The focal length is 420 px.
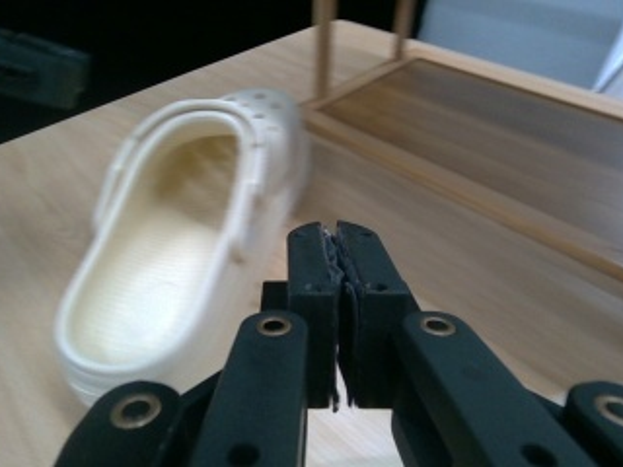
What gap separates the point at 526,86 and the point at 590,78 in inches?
56.70

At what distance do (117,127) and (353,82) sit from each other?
0.255 meters

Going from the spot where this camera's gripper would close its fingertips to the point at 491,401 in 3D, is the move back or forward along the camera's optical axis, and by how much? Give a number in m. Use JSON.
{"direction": "back", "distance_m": 0.058}

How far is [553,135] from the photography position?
0.397m

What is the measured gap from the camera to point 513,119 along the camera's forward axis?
0.419m

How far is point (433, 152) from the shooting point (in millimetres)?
378

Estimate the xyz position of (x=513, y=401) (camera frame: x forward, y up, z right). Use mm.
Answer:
(55, -21, 26)

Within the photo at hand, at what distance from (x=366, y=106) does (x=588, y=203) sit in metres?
0.217

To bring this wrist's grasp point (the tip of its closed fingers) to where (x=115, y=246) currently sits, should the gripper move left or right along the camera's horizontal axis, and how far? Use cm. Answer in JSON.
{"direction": "left", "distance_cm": 12.0}

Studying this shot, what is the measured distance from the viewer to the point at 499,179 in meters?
0.349

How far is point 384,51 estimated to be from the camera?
0.548 metres

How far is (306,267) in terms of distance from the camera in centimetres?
8.6

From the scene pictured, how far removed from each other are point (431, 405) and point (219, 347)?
8.00 inches

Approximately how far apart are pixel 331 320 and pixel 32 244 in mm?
311

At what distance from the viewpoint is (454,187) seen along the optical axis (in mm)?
335

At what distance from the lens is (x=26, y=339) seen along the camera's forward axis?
0.813ft

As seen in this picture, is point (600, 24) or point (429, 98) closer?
point (429, 98)

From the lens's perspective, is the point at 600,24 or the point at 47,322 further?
the point at 600,24

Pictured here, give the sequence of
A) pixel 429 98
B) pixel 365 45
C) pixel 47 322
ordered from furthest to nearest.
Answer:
1. pixel 365 45
2. pixel 429 98
3. pixel 47 322

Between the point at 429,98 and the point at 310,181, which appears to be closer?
the point at 310,181

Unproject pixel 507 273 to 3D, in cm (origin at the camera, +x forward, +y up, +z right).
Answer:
(28.4, -2.6, 12.8)

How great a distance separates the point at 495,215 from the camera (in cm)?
31.8

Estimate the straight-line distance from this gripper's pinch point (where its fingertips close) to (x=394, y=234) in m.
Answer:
0.206

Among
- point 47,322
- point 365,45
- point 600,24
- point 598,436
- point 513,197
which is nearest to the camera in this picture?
point 598,436

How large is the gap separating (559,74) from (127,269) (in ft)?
6.084

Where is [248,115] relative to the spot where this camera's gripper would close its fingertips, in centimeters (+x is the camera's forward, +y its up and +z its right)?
(12.1, 7.2, -3.9)

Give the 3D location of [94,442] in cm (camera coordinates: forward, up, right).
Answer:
(4.9, -2.5, -2.6)
